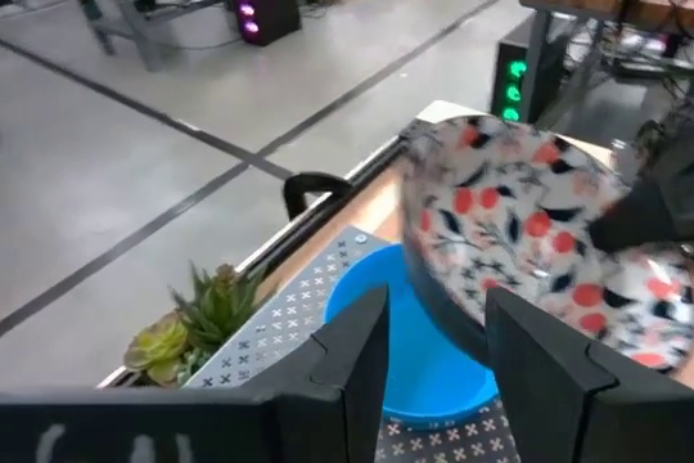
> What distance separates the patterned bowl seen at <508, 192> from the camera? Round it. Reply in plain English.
It's 20 cm away.
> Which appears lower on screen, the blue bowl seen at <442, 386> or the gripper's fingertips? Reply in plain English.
In the image, the blue bowl seen at <442, 386> appears lower than the gripper's fingertips.
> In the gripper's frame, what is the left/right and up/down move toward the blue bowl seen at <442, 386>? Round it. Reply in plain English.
You'd move 1 cm to the right and 12 cm down.
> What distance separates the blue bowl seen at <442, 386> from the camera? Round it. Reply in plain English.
It's 26 cm away.
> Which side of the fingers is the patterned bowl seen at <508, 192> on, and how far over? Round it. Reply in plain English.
4 cm to the right, roughly.
